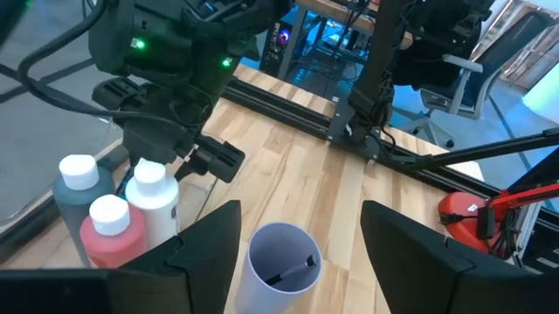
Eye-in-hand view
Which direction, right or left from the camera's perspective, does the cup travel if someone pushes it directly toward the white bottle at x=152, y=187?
Left.
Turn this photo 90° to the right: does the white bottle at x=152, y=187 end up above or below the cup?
Above.
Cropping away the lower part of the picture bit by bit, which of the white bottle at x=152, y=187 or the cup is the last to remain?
The white bottle.
